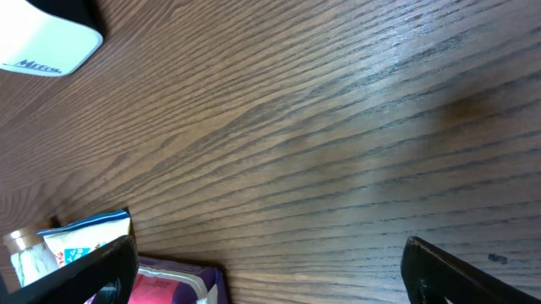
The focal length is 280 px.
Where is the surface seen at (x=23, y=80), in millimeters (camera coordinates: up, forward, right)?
(82, 316, -285)

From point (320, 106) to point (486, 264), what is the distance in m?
0.115

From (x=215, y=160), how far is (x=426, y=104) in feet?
0.455

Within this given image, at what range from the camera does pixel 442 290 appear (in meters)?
0.075

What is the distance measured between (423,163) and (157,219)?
22.2 cm

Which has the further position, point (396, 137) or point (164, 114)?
point (164, 114)

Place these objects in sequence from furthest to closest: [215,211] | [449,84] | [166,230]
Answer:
1. [166,230]
2. [215,211]
3. [449,84]

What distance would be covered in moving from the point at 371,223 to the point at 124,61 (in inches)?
8.82

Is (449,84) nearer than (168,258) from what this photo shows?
Yes

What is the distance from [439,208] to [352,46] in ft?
0.308

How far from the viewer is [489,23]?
114 mm

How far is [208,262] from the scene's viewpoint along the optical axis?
0.232 m

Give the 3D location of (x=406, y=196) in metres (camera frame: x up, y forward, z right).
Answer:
(-0.024, 0.145, 0.074)

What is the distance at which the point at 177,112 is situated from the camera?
0.692 feet

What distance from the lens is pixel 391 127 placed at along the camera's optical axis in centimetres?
14.1

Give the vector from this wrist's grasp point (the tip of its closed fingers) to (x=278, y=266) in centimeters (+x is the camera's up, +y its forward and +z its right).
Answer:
(-4.9, 10.3, 0.8)

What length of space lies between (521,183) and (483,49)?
62 millimetres

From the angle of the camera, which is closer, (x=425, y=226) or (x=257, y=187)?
(x=425, y=226)

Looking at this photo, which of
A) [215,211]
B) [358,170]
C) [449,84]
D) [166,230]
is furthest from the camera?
[166,230]

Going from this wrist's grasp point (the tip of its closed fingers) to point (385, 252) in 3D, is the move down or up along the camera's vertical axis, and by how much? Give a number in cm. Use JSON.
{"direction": "down", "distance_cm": 2.4}

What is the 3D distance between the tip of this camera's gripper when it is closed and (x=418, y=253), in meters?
0.048

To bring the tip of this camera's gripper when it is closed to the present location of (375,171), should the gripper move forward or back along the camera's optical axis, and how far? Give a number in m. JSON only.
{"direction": "forward", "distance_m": 0.055}

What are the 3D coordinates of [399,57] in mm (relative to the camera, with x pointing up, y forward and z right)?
(46, 133, 64)

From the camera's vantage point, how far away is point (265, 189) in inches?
7.39

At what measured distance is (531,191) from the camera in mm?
120

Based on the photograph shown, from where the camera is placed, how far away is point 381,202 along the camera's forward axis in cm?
15.2

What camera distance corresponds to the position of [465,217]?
134 millimetres
